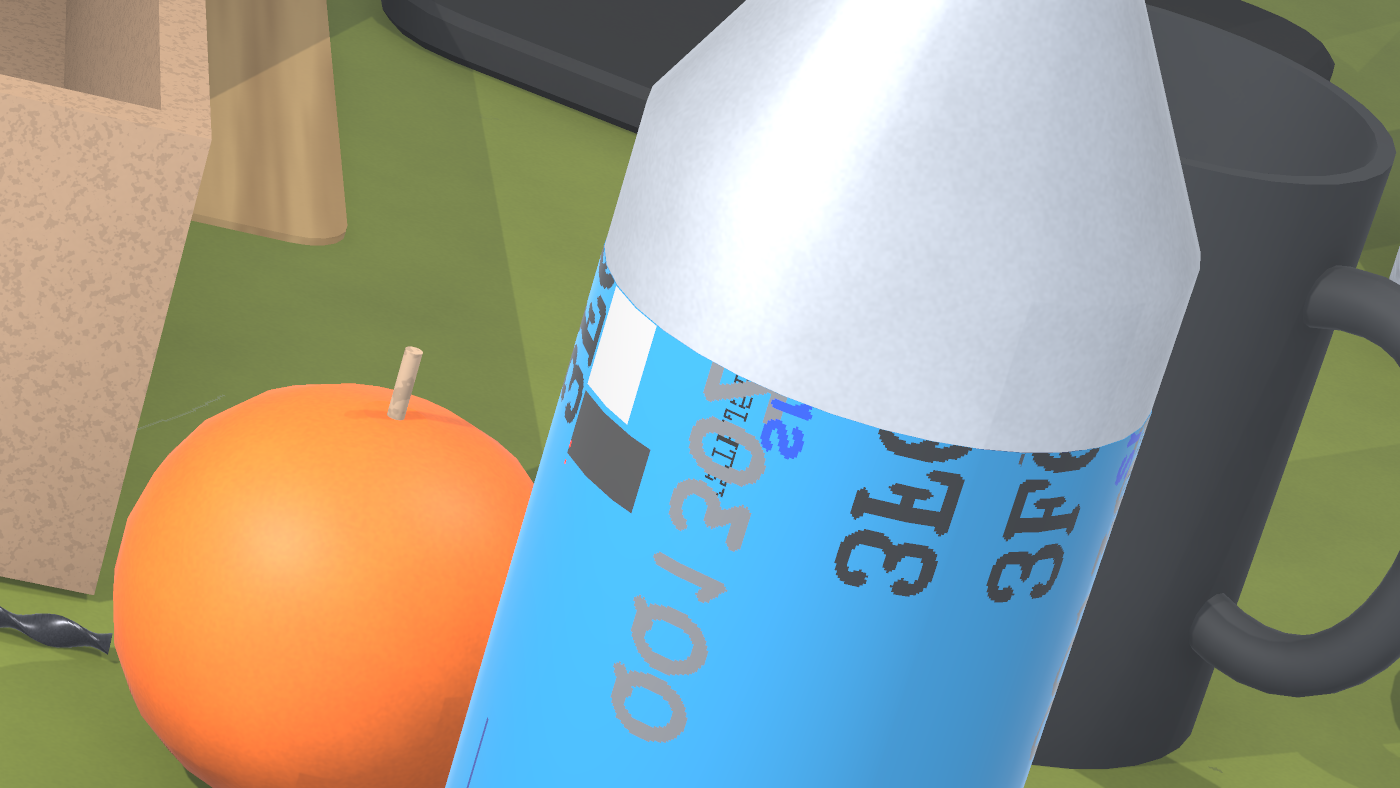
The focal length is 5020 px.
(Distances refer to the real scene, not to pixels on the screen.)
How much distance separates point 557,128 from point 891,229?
430 millimetres

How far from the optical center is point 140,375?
2.417 feet

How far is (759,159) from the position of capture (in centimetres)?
58.2

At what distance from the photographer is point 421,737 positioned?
680 millimetres

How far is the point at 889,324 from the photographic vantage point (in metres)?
0.578

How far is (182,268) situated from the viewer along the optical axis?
88.1 centimetres

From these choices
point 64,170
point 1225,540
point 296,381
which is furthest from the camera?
point 296,381

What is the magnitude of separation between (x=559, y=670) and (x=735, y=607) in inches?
1.10

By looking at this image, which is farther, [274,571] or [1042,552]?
[274,571]

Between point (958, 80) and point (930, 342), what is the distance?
0.030 metres

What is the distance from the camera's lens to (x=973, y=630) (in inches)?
23.52

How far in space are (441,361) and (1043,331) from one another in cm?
30.6

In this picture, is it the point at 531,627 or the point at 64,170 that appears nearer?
the point at 531,627

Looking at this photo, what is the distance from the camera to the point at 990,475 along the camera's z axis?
58.7 cm

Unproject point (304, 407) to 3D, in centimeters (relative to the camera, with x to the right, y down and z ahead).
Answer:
(-5.5, 0.2, 69.2)

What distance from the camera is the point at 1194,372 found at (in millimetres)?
767

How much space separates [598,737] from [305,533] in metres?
0.083

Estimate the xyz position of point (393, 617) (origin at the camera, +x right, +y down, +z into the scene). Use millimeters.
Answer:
(-41, 30, 674)

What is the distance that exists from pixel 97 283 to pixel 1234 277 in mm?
172

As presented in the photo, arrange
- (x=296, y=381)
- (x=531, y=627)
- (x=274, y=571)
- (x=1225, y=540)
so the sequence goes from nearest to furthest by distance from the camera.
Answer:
(x=531, y=627), (x=274, y=571), (x=1225, y=540), (x=296, y=381)

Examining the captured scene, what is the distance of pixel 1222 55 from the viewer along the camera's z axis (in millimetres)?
821

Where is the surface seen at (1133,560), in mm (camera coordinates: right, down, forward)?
(67, 26, 779)

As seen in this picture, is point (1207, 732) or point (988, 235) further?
point (1207, 732)
